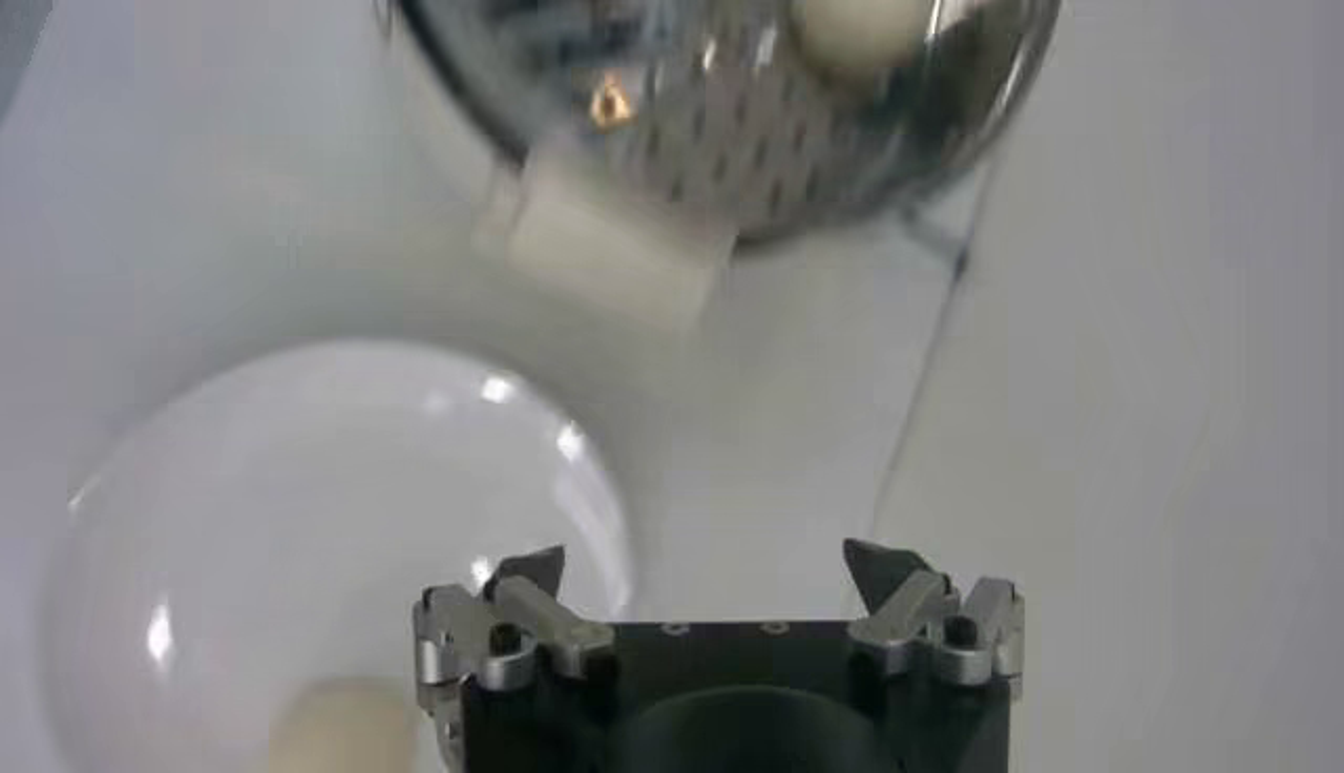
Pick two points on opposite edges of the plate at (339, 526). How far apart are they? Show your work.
True span ≈ 19.5 cm
Edges: (231, 370), (362, 675)
Apparent span = √((362 − 231)² + (675 − 370)²) = 332 px
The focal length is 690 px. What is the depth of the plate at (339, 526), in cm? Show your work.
Distance from the camera = focal length × true span ÷ apparent span = 690 × 19.5 ÷ 332 = 40.5 cm
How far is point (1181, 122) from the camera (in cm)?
66.6
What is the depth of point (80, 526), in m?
0.347
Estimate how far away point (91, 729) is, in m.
0.364
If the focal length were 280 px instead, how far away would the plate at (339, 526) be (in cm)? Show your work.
Distance from the camera = focal length × true span ÷ apparent span = 280 × 19.5 ÷ 332 = 16.4 cm
